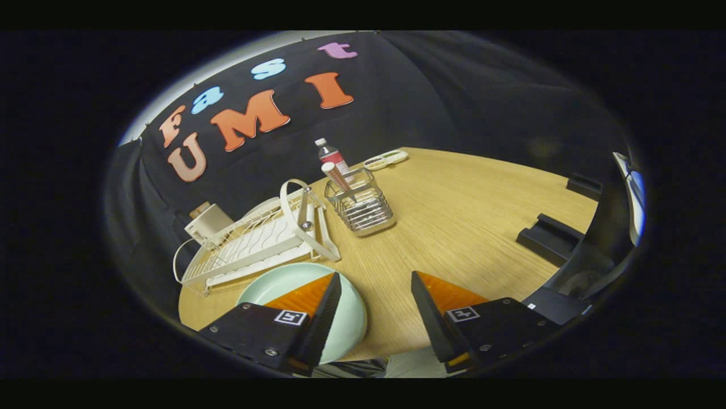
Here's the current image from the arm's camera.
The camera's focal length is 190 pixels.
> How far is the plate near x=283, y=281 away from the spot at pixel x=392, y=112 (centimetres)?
83.6
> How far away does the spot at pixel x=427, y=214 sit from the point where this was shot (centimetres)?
27.2
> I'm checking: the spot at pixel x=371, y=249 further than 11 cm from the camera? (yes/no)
Yes
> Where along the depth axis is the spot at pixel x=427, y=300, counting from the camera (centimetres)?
9.5
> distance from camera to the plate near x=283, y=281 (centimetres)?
23.7
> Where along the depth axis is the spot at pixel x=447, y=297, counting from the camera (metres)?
0.093
